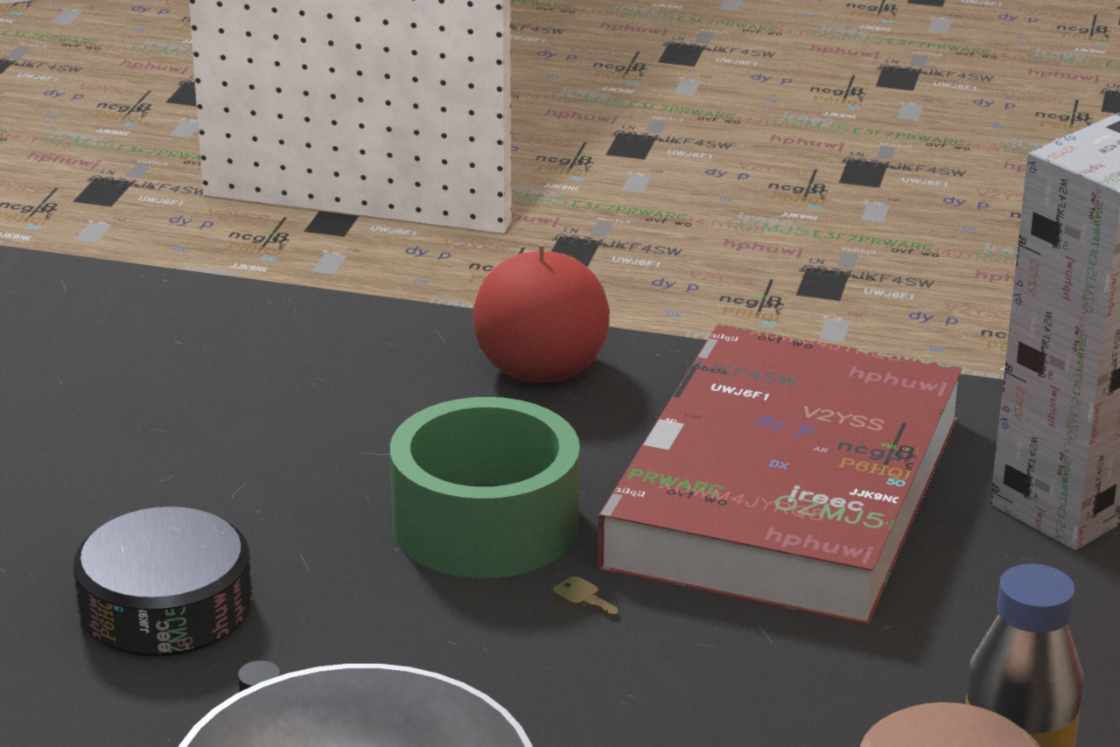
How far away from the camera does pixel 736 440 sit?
4.459ft

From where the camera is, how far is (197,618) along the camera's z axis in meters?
1.242

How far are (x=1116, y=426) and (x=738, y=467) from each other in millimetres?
191

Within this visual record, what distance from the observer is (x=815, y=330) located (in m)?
3.344

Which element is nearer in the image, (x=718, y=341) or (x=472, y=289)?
(x=718, y=341)

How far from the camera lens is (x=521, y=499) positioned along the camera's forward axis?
128.9cm

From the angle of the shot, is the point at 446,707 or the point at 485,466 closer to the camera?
the point at 446,707

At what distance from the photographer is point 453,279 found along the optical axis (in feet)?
11.338

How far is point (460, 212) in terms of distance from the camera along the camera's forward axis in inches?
140.26

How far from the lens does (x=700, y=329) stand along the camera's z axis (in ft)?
10.973

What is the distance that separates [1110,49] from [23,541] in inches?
120.82

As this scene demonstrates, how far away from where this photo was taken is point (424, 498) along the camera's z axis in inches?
51.02

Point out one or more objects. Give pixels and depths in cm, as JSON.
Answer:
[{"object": "bottle", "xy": [1031, 657], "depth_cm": 105.7}, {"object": "can", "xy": [163, 581], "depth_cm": 124.5}]

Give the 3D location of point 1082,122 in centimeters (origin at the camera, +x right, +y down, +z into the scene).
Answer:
(77.9, -37.3, 388.4)

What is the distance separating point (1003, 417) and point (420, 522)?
30.4 centimetres

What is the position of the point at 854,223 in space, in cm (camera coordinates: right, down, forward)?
(40.7, -20.7, 360.0)

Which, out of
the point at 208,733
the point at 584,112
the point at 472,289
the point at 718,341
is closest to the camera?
the point at 208,733

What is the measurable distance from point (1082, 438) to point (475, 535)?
30.7 cm
